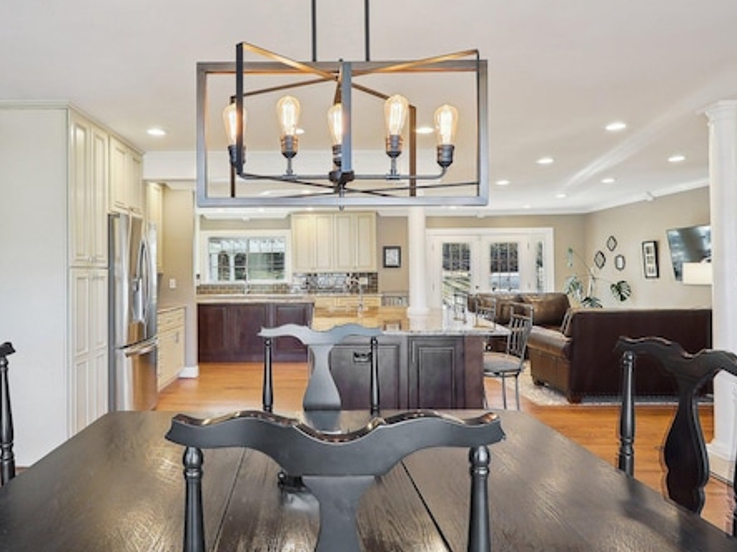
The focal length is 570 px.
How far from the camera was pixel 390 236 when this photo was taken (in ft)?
32.1

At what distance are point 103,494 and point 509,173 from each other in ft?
19.4

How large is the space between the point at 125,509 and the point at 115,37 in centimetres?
215

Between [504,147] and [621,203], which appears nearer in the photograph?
[504,147]

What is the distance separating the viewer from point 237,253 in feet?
29.8

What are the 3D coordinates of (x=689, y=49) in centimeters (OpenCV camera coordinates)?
(155, -111, 295)

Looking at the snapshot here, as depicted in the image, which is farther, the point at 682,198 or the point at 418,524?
the point at 682,198

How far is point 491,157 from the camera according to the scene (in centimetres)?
554

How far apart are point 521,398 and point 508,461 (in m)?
4.23

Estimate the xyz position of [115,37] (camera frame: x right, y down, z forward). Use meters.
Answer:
(-1.16, -1.10, 2.49)

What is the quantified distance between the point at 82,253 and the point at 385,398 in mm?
2408

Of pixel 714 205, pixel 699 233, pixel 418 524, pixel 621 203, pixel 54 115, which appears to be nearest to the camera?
pixel 418 524

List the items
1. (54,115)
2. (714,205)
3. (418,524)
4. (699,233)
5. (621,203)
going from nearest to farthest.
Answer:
(418,524), (54,115), (714,205), (699,233), (621,203)

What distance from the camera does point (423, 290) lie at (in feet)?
20.6

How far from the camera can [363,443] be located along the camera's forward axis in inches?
30.2

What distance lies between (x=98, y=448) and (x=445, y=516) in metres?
1.09

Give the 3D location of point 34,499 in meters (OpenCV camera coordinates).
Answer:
(-0.79, 0.53, 1.26)

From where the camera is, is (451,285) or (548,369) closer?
(548,369)

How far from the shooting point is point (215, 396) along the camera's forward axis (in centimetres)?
557

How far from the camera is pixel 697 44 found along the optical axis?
2891mm

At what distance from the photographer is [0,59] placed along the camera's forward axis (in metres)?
2.66

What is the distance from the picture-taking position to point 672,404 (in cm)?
545

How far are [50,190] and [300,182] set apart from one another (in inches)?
98.0
